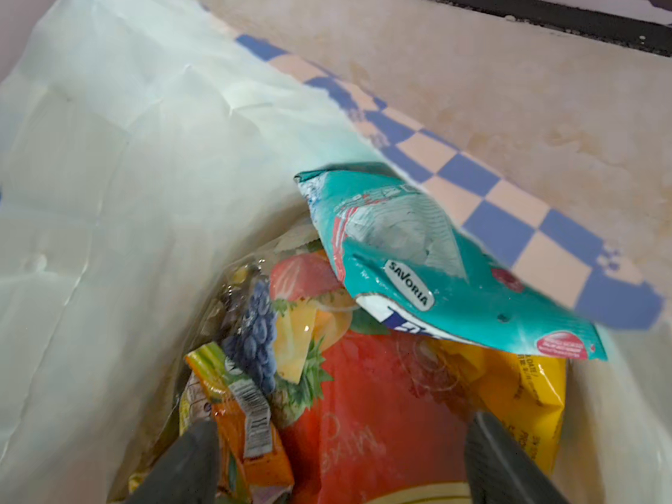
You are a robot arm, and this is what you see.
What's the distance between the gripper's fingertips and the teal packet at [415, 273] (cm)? Looks like 7.6 cm.
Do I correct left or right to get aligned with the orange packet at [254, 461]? Looks like left.
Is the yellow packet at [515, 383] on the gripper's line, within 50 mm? no
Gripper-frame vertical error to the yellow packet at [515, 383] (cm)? It's 7.6 cm down.
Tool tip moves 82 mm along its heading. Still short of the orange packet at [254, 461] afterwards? no
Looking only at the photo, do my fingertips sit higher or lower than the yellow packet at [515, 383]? The fingertips are lower in the photo.
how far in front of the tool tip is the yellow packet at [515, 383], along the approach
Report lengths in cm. 8.4 cm ahead.
